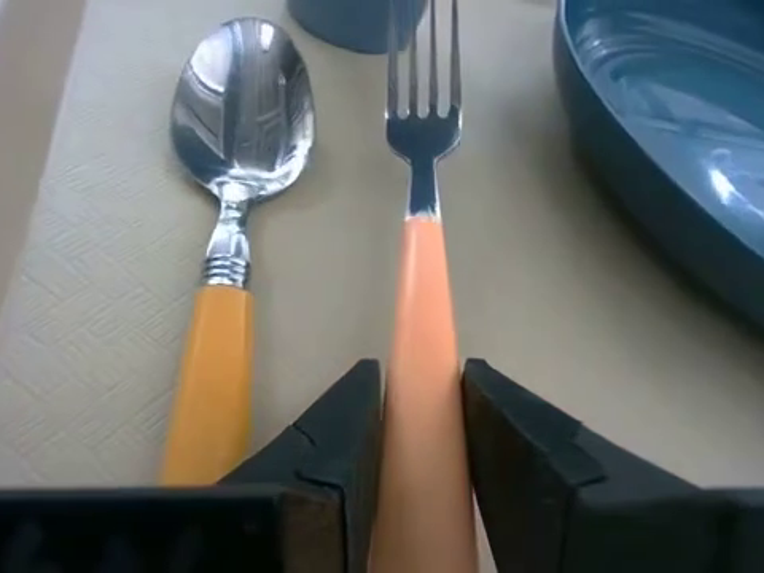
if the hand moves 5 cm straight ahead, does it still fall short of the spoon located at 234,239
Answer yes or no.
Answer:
No.
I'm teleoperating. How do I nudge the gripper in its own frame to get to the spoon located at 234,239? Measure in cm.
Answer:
Left 4.7 cm, up 2.2 cm and forward 3.6 cm.
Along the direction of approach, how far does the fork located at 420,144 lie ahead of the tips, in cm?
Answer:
About 5.7 cm.
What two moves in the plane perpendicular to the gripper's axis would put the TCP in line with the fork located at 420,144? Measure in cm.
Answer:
Right 0.3 cm and up 4.5 cm.
